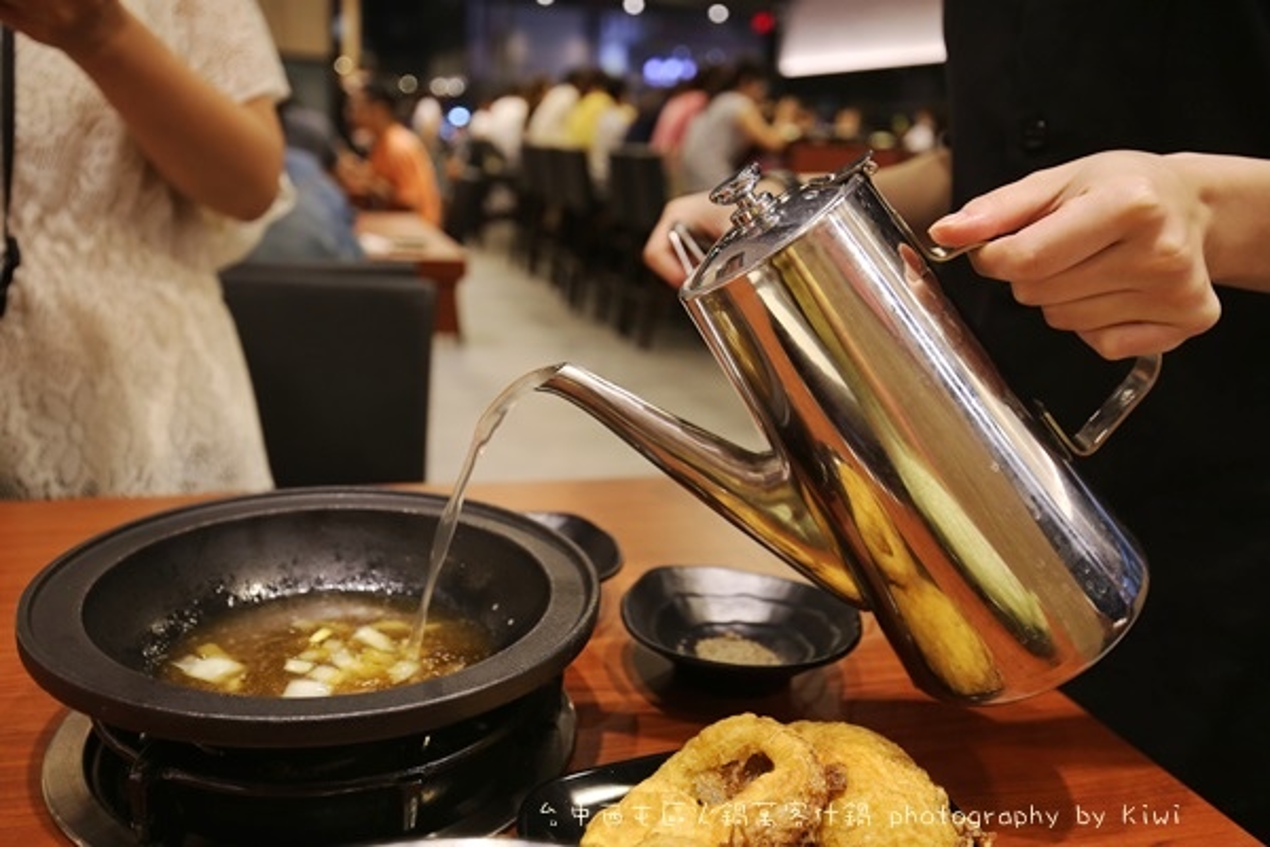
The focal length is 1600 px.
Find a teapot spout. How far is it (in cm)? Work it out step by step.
Position in the image: (718, 477)
Opposite edges: (557, 367), (862, 600)
Size in pixels = √((862 - 557)² + (600 - 367)²) = 384 px
Physical size ≈ 15.5 cm
Distance from the camera = focal length · physical size / size in pixels = 1600 · 15.5 / 384 = 64.6 cm
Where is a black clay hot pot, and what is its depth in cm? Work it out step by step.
Position in the image: (288, 557)
Opposite edges: (17, 629), (597, 591)
Size in pixels = √((597 - 17)² + (629 - 591)²) = 581 px
Physical size ≈ 24.9 cm
Distance from the camera = focal length · physical size / size in pixels = 1600 · 24.9 / 581 = 68.6 cm
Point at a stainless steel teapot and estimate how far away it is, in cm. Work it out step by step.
Position in the image: (892, 445)
Opposite edges: (710, 250), (1091, 661)
Size in pixels = √((1091 - 710)² + (661 - 250)²) = 560 px
Physical size ≈ 21.3 cm
Distance from the camera = focal length · physical size / size in pixels = 1600 · 21.3 / 560 = 60.9 cm
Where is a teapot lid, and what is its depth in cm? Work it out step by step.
Position in the image: (767, 221)
Opposite edges: (680, 289), (866, 153)
Size in pixels = √((866 - 680)² + (289 - 153)²) = 230 px
Physical size ≈ 8.8 cm
Distance from the camera = focal length · physical size / size in pixels = 1600 · 8.8 / 230 = 61.2 cm
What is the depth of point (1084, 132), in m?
0.823
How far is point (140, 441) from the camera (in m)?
0.987
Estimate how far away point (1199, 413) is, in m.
0.807
